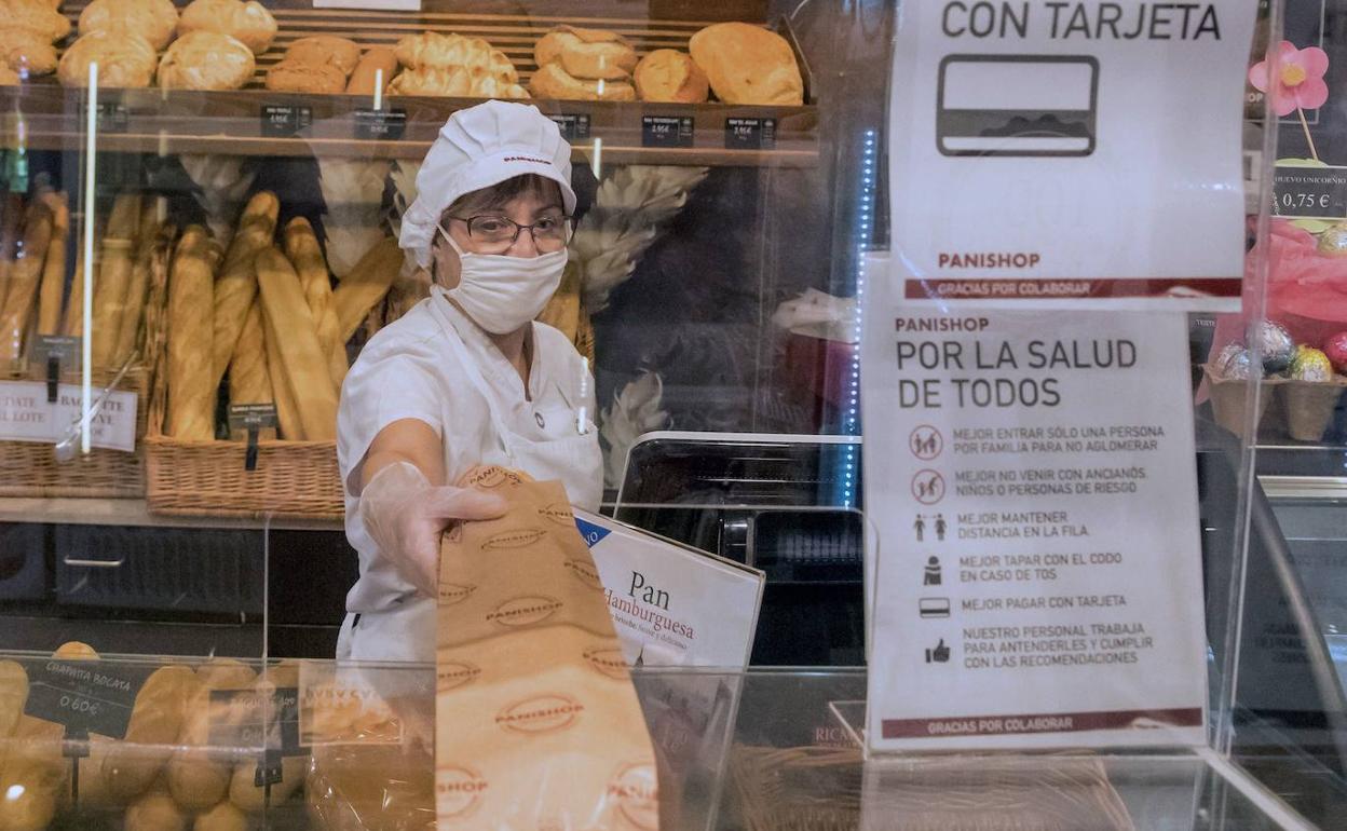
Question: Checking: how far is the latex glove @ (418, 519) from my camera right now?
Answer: It's about 188 centimeters away.

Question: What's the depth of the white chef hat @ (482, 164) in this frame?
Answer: 226 centimeters, roughly.

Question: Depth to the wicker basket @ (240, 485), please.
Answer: The camera is 262 centimeters from the wicker basket @ (240, 485).

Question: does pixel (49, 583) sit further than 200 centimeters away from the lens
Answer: Yes.

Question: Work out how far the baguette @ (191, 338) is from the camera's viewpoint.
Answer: That's 258 centimeters.

